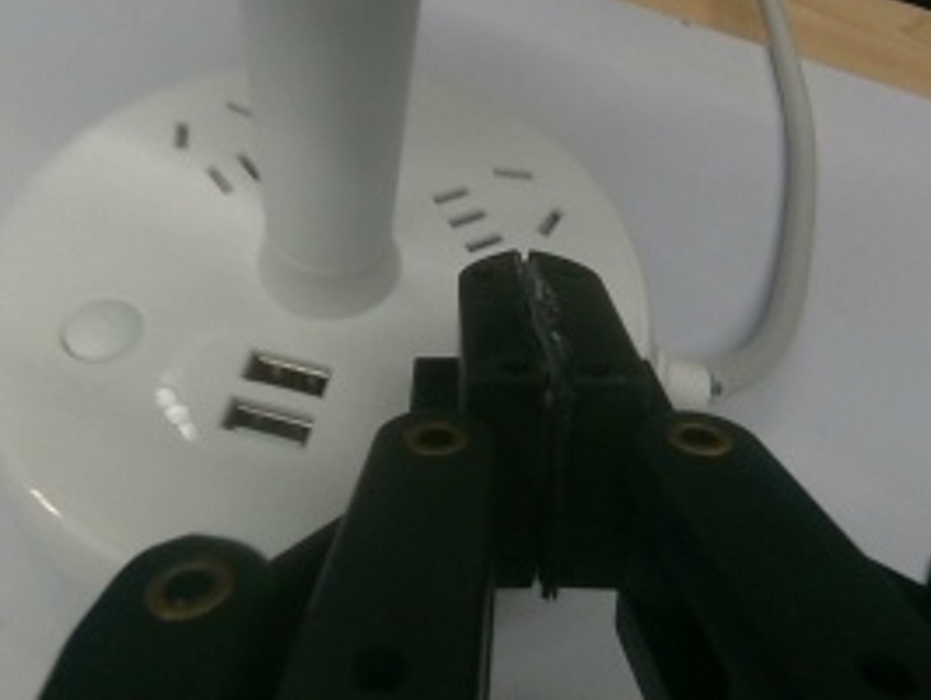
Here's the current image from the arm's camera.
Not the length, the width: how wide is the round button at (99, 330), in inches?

About 0.5 inches, judging by the image.

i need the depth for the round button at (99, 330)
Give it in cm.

12.1 centimetres from the camera.

